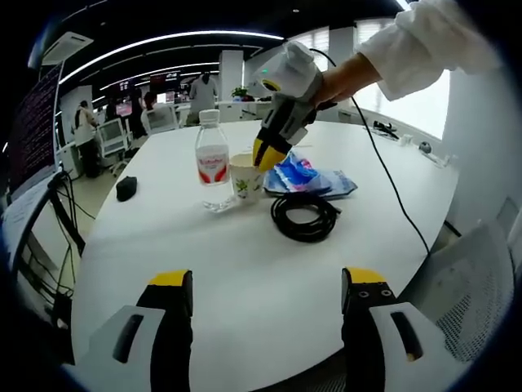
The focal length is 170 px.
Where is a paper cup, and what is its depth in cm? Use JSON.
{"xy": [247, 179], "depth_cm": 29.7}
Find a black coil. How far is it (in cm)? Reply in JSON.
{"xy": [316, 230], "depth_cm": 27.0}
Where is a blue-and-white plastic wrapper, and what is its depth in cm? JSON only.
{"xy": [294, 175], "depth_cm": 38.9}
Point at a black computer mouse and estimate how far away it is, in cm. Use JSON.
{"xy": [126, 188], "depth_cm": 31.6}
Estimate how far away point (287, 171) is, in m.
0.40
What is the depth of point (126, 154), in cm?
227.7
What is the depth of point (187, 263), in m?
0.21
